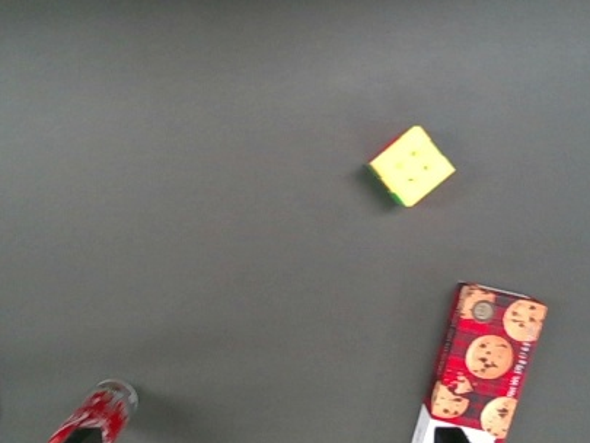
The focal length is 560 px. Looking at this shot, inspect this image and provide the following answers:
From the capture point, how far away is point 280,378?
61.6 cm

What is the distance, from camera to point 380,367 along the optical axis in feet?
2.017

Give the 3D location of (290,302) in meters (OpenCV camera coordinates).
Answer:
(-0.005, 0.088, 0.606)

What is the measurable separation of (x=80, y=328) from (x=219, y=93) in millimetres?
295

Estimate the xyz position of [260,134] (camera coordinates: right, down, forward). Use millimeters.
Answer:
(-36, -89, 586)

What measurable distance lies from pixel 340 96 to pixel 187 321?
11.38 inches

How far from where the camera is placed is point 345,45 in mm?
576

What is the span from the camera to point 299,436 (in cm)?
62.5

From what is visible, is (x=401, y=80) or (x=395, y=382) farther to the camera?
(x=395, y=382)

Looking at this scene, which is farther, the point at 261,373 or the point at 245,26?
the point at 261,373

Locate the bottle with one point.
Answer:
(91,420)

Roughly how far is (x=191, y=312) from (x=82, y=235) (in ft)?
0.467

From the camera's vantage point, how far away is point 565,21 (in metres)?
0.573

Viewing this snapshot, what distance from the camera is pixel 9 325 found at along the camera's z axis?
0.610 metres

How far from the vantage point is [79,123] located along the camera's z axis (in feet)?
1.917

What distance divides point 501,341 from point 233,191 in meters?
0.318

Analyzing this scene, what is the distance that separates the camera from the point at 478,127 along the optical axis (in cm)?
58.5
